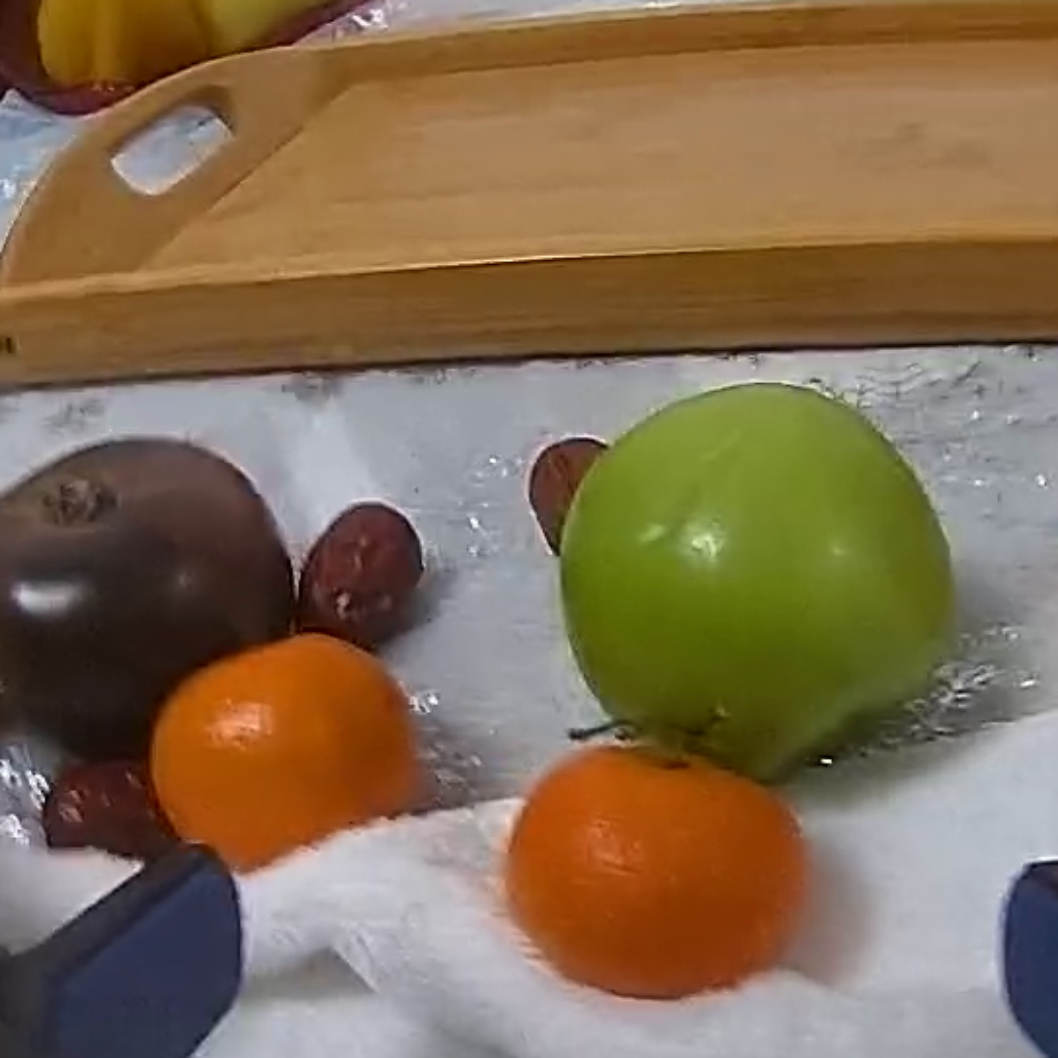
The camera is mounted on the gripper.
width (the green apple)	5.4 centimetres
